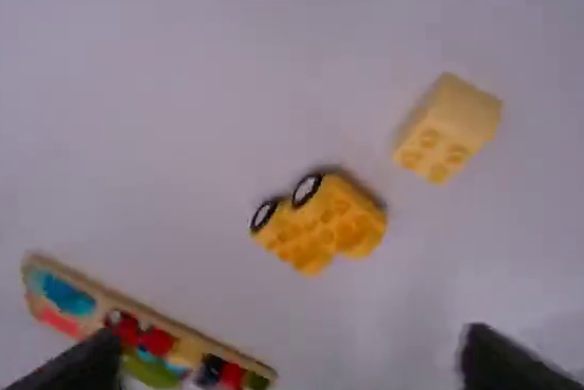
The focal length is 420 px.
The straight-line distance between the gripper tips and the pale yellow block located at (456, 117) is 14.0 centimeters.
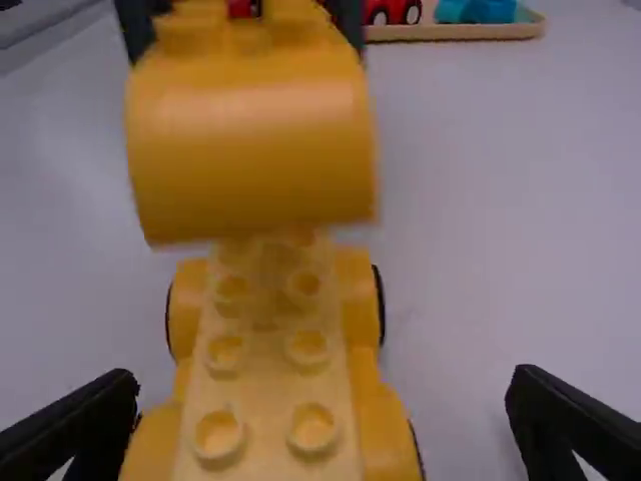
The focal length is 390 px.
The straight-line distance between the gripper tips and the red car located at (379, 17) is 38.1 centimeters.
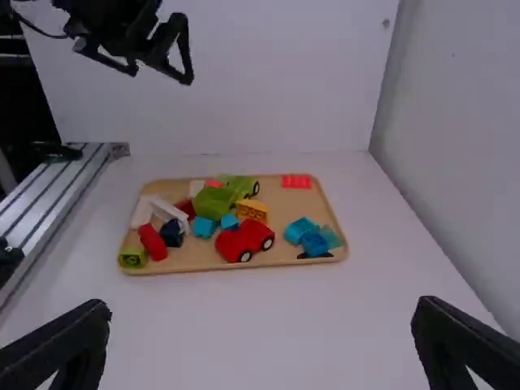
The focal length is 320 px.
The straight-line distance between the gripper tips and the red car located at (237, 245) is 41.5 centimeters.
